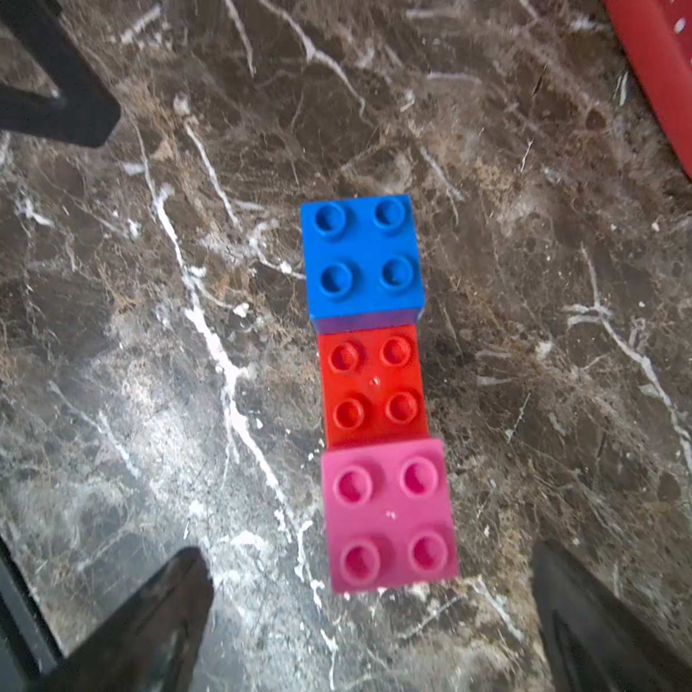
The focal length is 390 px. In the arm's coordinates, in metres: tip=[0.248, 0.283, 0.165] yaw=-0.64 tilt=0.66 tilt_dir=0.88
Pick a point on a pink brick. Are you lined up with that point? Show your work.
Pink brick: at (384, 484)
Where the gripper would land if it went straight down: (371, 565)
Gap right in the picture ≈ 0.003 m
Gap up in the picture ≈ 0.018 m
Picture right, in the arm's axes = (cos(yaw), sin(yaw)) = (cos(-0.64), sin(-0.64)) = (0.802, -0.597)
Picture up, in the arm's axes = (-sin(yaw), cos(yaw)) = (0.597, 0.802)
Move = gap right × picture right + gap up × picture up = 0.003 × (0.802, -0.597) + 0.018 × (0.597, 0.802) = (0.013, 0.013) m
Goal = tip + move = (0.248, 0.283) + (0.013, 0.013) = (0.261, 0.296) m
Length of the move = √(0.013² + 0.013²) = 0.018 m
Lined up (within 0.02 m)? 0.018 < 0.02, so yes
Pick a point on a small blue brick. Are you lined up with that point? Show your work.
Small blue brick: at (365, 292)
Where the gripper would land if it went straight down: (371, 565)
Gap right in the picture ≈ -0.002 m
Gap up in the picture ≈ 0.065 m
Picture right, in the arm's axes = (cos(yaw), sin(yaw)) = (cos(-0.64), sin(-0.64)) = (0.802, -0.597)
Picture up, in the arm's axes = (-sin(yaw), cos(yaw)) = (0.597, 0.802)
Move = gap right × picture right + gap up × picture up = -0.002 × (0.802, -0.597) + 0.065 × (0.597, 0.802) = (0.037, 0.053) m
Goal = tip + move = (0.248, 0.283) + (0.037, 0.053) = (0.285, 0.336) m
Length of the move = √(0.037² + 0.053²) = 0.065 m
Lined up (within 0.02 m)? 0.065 ≥ 0.02, so no
